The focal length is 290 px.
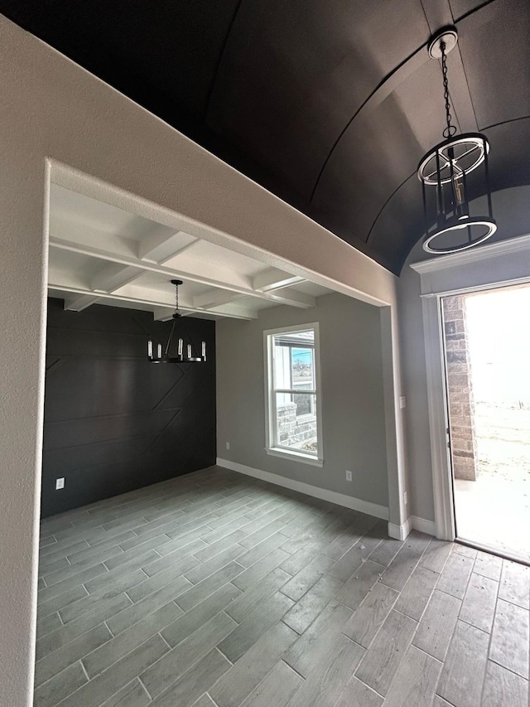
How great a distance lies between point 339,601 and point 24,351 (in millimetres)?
2423

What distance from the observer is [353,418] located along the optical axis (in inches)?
137

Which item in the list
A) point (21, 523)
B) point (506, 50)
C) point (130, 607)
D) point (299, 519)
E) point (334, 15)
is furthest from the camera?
point (299, 519)

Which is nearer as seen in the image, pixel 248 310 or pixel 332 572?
pixel 332 572

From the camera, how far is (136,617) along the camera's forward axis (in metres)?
1.95

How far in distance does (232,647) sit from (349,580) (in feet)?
3.22

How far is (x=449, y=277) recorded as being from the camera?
270cm

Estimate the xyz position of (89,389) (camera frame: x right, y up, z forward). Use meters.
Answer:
(-2.38, -0.48, 3.95)

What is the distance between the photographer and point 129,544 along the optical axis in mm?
2803

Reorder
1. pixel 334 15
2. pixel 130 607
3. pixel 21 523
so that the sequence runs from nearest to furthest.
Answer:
pixel 21 523 < pixel 334 15 < pixel 130 607

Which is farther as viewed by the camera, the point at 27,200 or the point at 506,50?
the point at 506,50

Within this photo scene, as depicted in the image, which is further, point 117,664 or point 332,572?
point 332,572

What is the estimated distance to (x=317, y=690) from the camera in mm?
1465

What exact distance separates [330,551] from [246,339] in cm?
312

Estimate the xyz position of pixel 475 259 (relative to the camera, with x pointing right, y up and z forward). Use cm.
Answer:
(184, 82, 254)

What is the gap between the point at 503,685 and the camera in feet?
4.80

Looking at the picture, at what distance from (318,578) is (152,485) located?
2.94m

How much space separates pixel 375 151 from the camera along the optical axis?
1.80 meters

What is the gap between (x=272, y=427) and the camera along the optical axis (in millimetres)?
4426

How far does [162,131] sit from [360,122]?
110 centimetres

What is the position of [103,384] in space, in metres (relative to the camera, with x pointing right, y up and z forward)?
(-2.26, -0.44, 4.07)

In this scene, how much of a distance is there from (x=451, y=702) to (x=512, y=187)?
3.36m

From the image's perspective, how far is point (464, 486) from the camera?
391 centimetres
